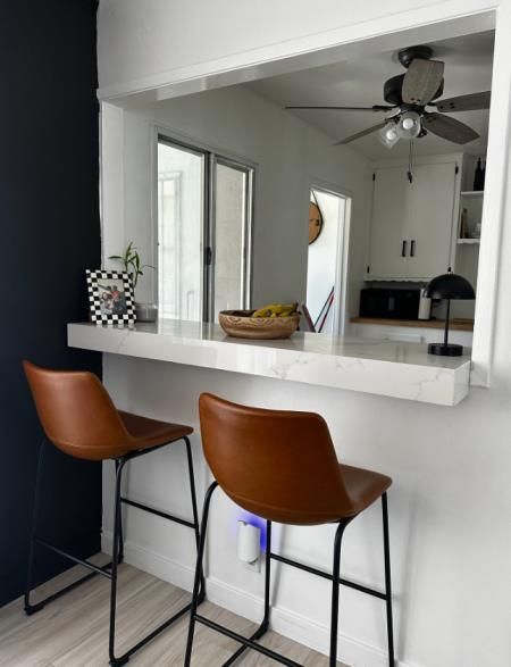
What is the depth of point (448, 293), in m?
1.472
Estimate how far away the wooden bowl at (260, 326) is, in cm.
177.1
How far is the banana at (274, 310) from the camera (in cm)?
187.2
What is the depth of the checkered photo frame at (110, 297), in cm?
217.0
